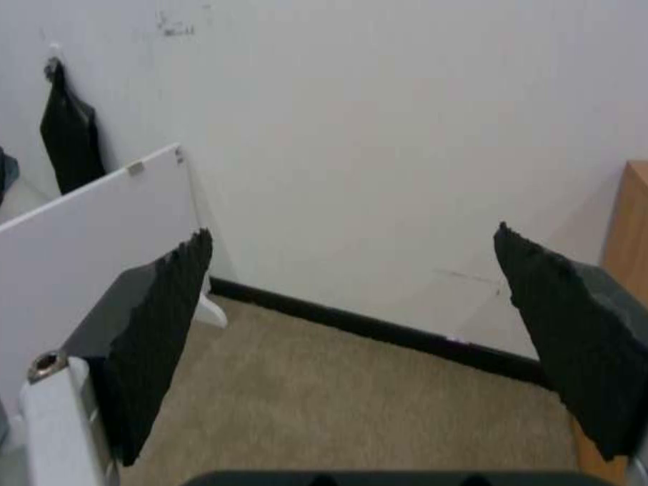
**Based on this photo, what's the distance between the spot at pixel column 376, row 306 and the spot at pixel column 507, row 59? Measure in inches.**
22.2

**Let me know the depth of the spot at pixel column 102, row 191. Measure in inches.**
33.3

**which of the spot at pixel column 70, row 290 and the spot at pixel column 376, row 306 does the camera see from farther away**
spot at pixel column 376, row 306

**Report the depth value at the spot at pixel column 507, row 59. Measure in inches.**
26.5

